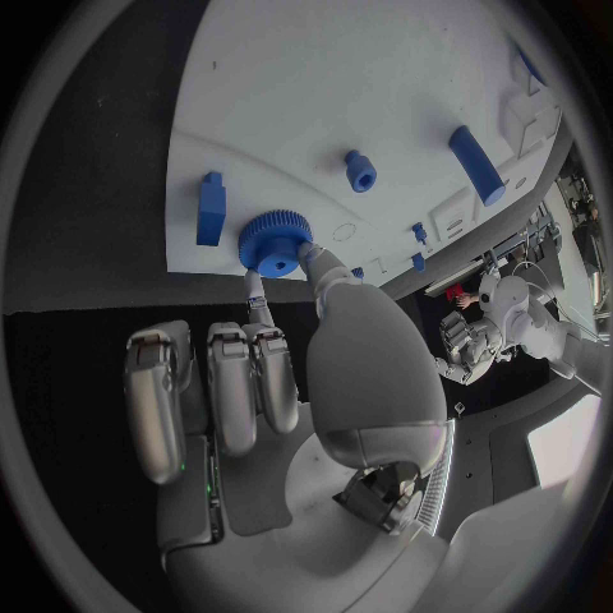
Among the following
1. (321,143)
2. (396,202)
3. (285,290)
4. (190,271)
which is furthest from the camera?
(285,290)

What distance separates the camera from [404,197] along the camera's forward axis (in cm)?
10.6

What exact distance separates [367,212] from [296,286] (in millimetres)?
152

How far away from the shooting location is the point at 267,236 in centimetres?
11.7

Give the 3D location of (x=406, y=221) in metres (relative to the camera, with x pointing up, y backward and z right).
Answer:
(0.073, -0.156, 0.113)

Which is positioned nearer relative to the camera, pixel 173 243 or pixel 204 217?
pixel 204 217

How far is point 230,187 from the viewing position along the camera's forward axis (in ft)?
0.27

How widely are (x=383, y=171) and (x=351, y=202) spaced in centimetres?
2.6

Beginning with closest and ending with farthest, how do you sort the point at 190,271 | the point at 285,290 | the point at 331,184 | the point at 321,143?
1. the point at 321,143
2. the point at 331,184
3. the point at 190,271
4. the point at 285,290

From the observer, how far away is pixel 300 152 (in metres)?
0.07

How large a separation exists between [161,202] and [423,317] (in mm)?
2996

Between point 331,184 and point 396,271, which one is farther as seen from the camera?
point 396,271

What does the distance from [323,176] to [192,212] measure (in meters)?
0.08

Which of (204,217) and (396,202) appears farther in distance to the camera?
(396,202)

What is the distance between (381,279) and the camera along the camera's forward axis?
0.32m

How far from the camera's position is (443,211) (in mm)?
137

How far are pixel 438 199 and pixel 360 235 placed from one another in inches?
3.58

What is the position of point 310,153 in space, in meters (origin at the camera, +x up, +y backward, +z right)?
(0.056, -0.066, 0.004)

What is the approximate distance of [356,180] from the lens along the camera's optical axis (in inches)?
2.63

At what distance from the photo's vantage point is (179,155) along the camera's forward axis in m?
0.06

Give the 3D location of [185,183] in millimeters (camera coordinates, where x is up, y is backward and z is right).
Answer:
(52, -70, -61)

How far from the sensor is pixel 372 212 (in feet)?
0.38

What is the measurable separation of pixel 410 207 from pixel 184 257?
0.20 m
